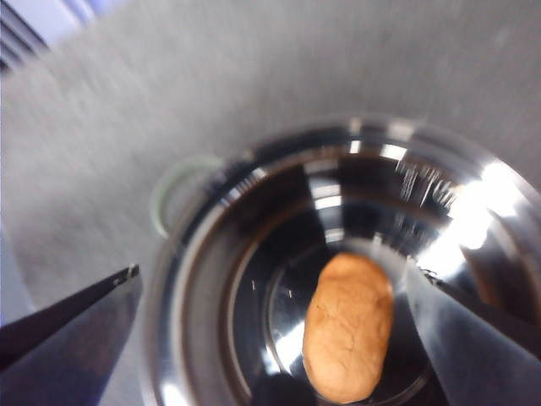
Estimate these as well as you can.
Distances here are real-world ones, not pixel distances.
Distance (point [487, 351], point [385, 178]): 7.3 inches
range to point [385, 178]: 10.5 inches
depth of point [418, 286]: 4.9 inches
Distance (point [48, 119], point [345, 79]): 15.2 inches
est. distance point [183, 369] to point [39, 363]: 6.0 inches
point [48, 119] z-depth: 19.9 inches
